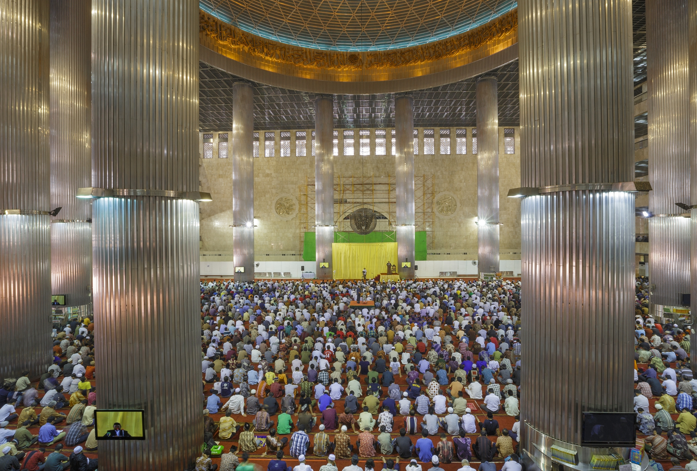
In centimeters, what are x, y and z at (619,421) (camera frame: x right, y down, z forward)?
(387, 265, 539)

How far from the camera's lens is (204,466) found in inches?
252

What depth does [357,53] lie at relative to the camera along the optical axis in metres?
26.7

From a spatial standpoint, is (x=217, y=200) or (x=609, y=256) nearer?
(x=609, y=256)

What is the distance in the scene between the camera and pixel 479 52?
2407 centimetres

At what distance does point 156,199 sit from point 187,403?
343 cm

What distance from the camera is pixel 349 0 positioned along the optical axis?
927 inches

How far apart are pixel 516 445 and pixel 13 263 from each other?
12.4 meters

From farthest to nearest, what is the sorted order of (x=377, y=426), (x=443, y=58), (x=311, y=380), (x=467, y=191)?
(x=467, y=191) → (x=443, y=58) → (x=311, y=380) → (x=377, y=426)

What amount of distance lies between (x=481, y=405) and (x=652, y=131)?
13.4 m

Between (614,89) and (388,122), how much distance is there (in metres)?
31.1

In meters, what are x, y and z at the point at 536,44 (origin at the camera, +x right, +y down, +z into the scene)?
(3.05, -3.10, 6.14)

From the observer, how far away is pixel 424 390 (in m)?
9.73

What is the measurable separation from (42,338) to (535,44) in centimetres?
1352

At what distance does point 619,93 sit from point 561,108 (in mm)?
817

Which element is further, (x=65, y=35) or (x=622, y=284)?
(x=65, y=35)

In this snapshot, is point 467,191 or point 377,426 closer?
point 377,426

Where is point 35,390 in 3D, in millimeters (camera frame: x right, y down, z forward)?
(-7190, 3560, 9165)

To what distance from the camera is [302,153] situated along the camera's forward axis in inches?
1466

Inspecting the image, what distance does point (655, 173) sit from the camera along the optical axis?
14.7 m

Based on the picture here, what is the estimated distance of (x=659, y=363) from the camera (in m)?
10.2

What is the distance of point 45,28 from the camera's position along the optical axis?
36.4 feet

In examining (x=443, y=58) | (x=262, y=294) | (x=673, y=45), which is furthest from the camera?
(x=443, y=58)
